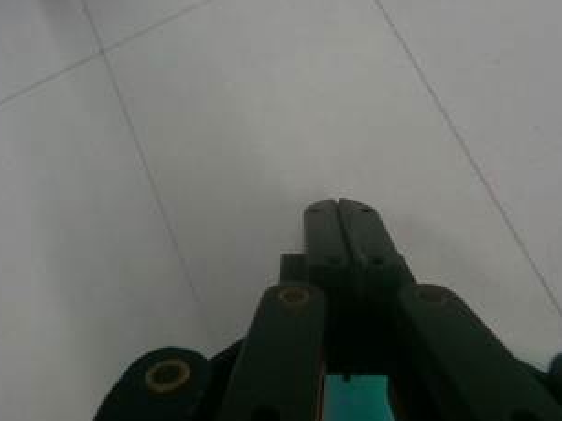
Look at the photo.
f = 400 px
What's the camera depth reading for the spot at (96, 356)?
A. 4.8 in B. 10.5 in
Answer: A. 4.8 in
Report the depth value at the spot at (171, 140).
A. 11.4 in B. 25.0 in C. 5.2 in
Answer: C. 5.2 in
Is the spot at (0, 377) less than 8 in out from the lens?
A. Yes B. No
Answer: A. Yes
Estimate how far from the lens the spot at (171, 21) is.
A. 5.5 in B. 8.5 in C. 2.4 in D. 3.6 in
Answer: A. 5.5 in
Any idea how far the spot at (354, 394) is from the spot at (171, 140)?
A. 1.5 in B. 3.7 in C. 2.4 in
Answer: B. 3.7 in
